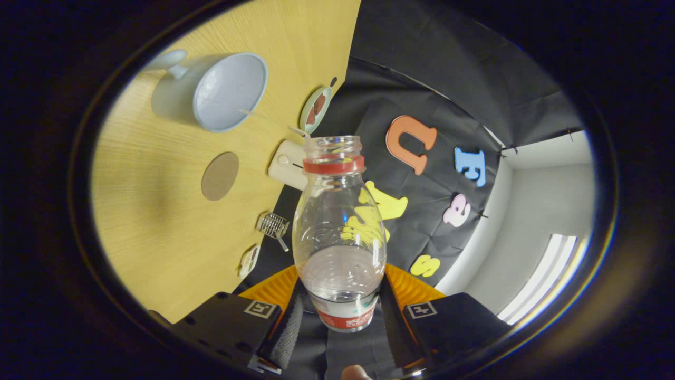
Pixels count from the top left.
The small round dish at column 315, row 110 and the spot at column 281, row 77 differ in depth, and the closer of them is the spot at column 281, row 77.
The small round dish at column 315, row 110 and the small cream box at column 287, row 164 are 281 millimeters apart.
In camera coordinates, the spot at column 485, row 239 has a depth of 1206 millimeters.
